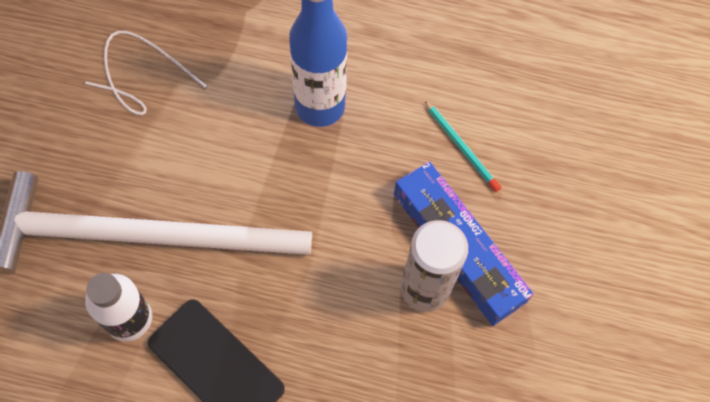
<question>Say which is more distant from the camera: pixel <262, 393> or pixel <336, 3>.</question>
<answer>pixel <336, 3></answer>
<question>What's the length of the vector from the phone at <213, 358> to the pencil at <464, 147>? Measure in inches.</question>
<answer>approximately 14.4 inches</answer>
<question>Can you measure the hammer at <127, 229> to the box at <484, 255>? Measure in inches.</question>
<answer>approximately 14.9 inches</answer>
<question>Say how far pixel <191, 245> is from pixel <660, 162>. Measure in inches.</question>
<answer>approximately 21.4 inches</answer>
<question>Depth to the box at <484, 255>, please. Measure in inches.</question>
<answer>approximately 33.3 inches</answer>
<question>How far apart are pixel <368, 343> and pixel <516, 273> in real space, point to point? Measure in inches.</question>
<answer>approximately 6.7 inches</answer>
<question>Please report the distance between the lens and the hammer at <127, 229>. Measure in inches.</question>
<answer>approximately 33.9 inches</answer>
